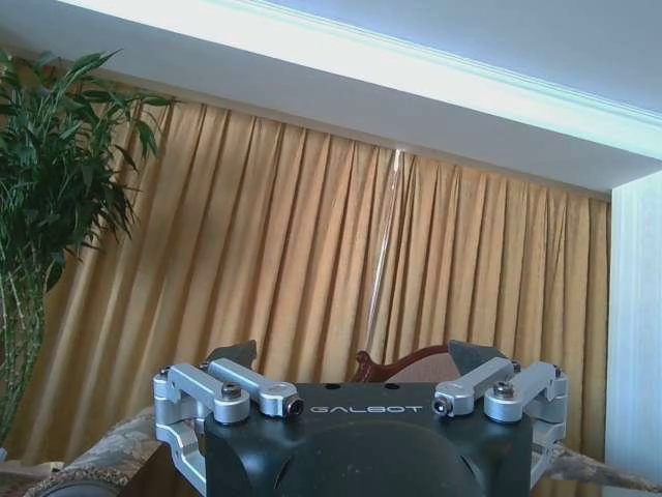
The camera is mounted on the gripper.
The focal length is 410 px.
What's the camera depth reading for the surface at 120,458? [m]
1.13
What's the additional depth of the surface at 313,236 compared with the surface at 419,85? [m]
0.63
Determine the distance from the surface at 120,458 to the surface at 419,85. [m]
1.97
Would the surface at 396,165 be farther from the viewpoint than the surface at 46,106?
Yes
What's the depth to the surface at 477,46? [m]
1.97
